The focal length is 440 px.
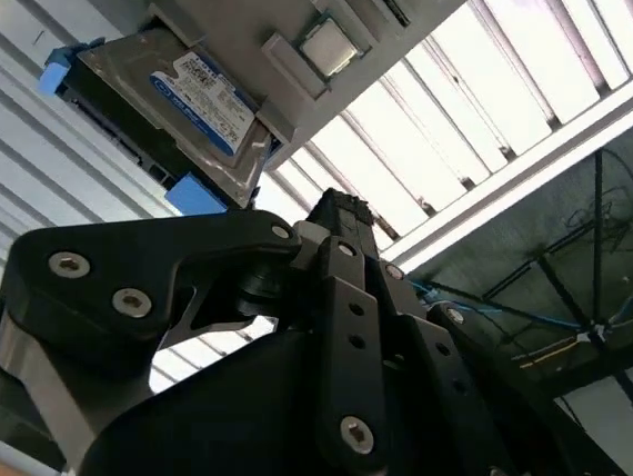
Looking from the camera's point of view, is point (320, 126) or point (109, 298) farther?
point (320, 126)

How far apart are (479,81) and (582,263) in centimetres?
127.9

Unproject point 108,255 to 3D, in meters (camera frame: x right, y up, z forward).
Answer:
(-0.038, -0.003, 0.079)

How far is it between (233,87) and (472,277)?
1.26 metres

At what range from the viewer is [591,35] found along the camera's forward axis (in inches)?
12.53

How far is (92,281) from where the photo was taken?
72mm

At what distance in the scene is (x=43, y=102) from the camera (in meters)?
0.36

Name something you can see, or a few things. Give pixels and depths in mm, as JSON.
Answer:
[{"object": "disk", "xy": [188, 95], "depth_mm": 250}]

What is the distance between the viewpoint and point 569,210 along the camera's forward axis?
1297 millimetres

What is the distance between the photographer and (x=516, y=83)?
13.28 inches

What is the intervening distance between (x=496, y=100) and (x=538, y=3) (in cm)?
6.9

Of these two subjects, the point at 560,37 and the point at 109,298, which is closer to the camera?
the point at 109,298

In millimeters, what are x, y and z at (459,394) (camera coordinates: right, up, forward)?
(26, -29, 81)

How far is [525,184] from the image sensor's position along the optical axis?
377 millimetres

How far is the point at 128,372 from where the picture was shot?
0.233 feet

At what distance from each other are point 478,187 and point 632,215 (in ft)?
3.98

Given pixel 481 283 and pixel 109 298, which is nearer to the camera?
pixel 109 298

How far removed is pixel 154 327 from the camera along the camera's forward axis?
0.07 m
